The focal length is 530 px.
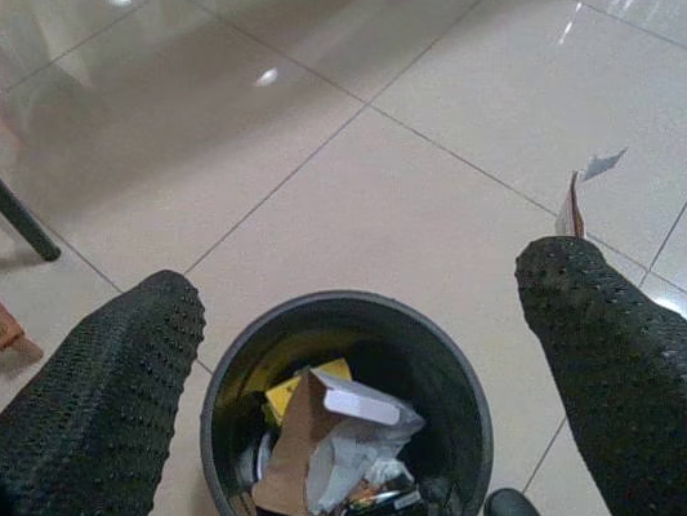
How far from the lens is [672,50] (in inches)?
42.04

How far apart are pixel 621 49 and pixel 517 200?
1.484ft

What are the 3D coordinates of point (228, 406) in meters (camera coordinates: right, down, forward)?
(-0.113, 0.146, 0.509)

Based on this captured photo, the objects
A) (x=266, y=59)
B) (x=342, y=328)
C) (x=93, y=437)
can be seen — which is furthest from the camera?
(x=266, y=59)

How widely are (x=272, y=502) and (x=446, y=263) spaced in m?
0.44

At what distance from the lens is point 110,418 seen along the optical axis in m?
0.07

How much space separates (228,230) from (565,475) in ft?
1.95

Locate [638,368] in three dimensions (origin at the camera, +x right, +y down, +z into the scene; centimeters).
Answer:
(3.9, 1.5, 7.0)

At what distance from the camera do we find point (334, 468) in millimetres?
573

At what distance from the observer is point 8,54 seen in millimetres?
978

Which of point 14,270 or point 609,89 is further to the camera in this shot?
point 609,89

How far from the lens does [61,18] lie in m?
1.03

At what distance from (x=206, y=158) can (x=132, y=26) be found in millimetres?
373

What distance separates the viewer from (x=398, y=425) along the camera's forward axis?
57.6 cm

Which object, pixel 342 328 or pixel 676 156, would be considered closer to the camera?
pixel 342 328

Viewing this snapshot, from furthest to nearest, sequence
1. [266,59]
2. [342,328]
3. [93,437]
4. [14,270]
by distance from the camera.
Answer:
[266,59]
[14,270]
[342,328]
[93,437]

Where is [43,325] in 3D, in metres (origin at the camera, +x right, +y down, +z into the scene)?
(-0.441, 0.099, 0.745)

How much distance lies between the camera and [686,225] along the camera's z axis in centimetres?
88.4

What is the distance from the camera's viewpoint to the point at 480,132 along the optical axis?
37.60 inches

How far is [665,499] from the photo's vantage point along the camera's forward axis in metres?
0.06

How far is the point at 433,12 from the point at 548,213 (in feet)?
1.68

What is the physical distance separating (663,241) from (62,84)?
1.10m

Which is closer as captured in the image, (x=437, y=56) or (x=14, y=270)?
(x=14, y=270)
